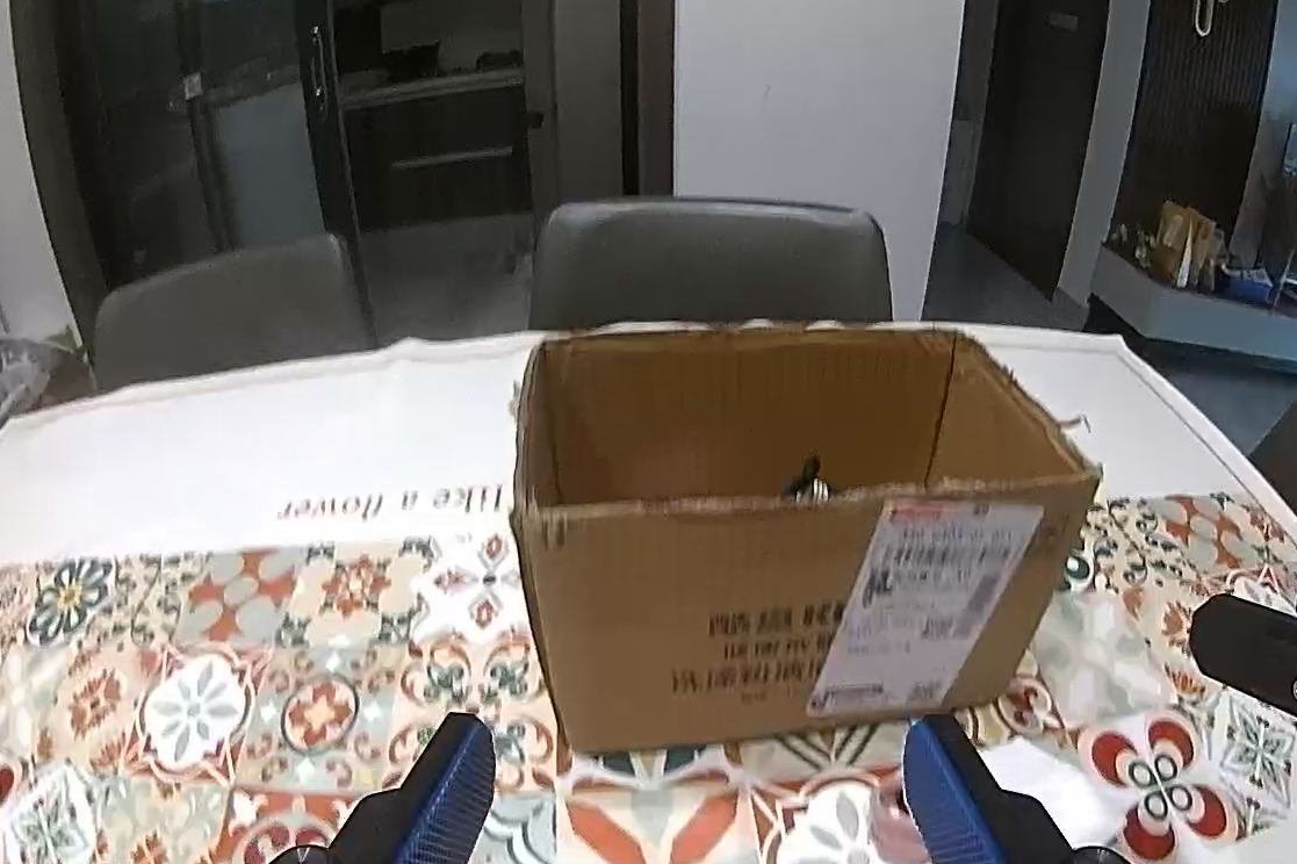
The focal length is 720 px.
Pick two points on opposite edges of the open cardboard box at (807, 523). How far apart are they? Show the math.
True span: about 20.6 cm
Edge pixels: (792, 324), (824, 730)
Span in pixels = sqrt((824 - 792)^2 + (730 - 324)^2) = 407 px
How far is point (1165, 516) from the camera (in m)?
0.485
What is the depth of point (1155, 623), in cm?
40.1
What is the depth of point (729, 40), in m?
1.128
